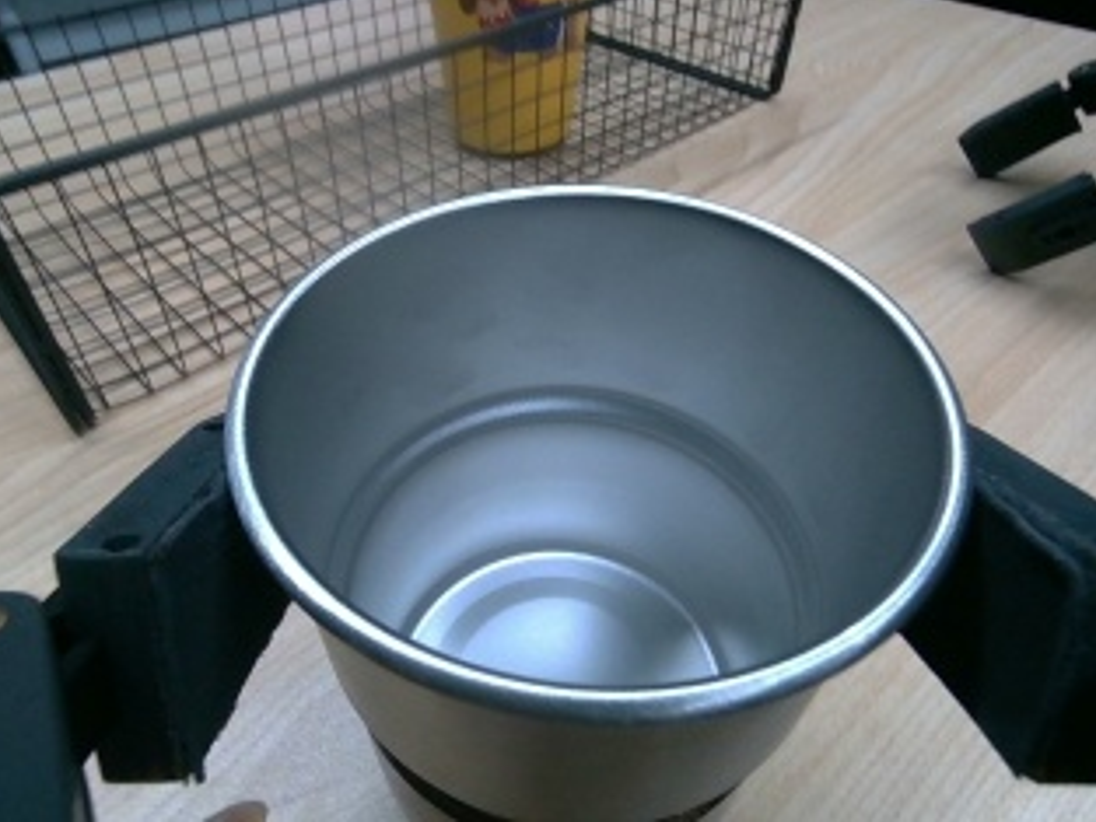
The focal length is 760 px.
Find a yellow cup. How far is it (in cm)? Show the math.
Position in the image: (512, 78)
Opposite edges: (446, 68), (579, 68)
Size in the image = 579 - 446 = 133 px
Real size ≈ 5.9 cm
Distance = focal length × real size / size in the image = 760 × 5.9 / 133 = 33.7 cm
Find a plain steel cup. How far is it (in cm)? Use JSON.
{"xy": [597, 424], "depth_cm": 12.5}
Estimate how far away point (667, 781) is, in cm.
6.4
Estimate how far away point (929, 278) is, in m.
0.286
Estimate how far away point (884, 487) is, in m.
0.082
